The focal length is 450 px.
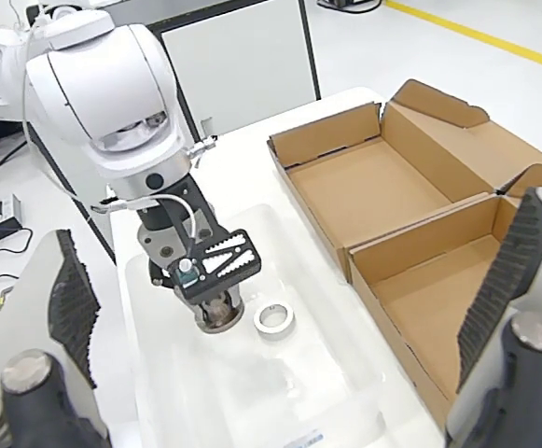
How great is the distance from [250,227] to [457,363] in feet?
1.21

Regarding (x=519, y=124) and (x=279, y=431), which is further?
(x=519, y=124)

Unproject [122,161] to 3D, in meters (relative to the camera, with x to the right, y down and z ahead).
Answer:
(-0.129, -0.053, 0.390)

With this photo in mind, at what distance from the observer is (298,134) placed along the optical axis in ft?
2.58

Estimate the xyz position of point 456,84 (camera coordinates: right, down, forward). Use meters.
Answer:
(1.009, -0.780, 2.379)

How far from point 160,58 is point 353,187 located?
429 mm

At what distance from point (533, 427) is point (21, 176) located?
9.170ft

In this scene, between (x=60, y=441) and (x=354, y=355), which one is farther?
(x=354, y=355)

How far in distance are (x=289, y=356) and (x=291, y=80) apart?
2.857 feet

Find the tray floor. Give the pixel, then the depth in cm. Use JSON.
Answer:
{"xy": [330, 408], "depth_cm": 46.3}

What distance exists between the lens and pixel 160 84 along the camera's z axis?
0.37 meters

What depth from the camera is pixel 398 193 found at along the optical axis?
27.20 inches

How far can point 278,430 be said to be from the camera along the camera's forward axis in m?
0.47

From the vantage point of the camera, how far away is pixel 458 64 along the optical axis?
2.54m

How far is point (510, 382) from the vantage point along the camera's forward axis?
6.9 cm

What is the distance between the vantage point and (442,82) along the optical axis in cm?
242.5

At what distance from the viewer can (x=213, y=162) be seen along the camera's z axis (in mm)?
883

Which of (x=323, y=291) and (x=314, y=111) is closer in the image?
(x=323, y=291)
